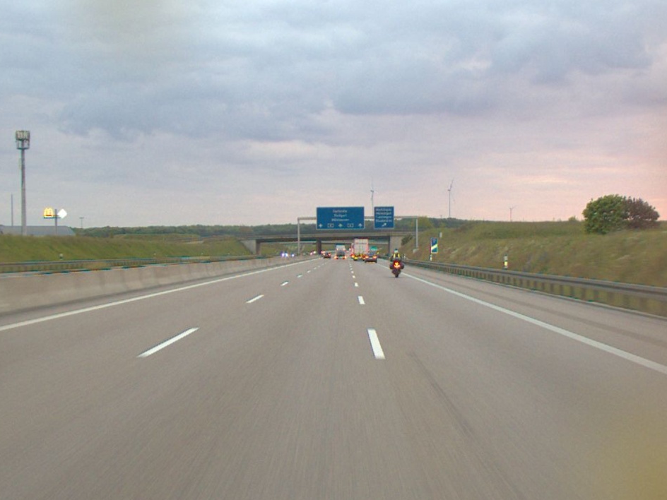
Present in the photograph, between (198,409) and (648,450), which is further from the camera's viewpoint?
(198,409)

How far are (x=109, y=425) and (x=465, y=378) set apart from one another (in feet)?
17.6

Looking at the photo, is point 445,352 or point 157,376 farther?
point 445,352

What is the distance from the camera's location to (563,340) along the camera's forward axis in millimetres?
20341

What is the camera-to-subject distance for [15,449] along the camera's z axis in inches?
350

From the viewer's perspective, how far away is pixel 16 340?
19.4 m

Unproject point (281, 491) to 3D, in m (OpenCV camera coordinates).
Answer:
(-0.33, 1.49, 7.41)

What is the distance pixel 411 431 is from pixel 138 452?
7.84 feet

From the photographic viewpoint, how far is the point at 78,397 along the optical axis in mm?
11978

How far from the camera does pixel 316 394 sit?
12.4m

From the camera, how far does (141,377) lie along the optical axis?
14037mm

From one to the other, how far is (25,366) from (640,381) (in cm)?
798

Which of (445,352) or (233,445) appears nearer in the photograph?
(233,445)

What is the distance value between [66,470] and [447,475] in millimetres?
2682

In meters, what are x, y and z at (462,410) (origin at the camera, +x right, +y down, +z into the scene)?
(1.27, 1.51, 11.24)

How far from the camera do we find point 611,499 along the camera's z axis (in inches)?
282

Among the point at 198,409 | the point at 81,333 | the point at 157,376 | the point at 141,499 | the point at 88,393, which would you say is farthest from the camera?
the point at 81,333

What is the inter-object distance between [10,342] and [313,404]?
29.1 ft

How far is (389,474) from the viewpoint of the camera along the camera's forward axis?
7.89m

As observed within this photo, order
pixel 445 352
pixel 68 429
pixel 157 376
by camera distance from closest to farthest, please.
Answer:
pixel 68 429 < pixel 157 376 < pixel 445 352

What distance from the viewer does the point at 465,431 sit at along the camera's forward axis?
986cm

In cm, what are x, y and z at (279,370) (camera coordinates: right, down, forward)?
(-70, 150, 1490)

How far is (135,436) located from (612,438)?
158 inches
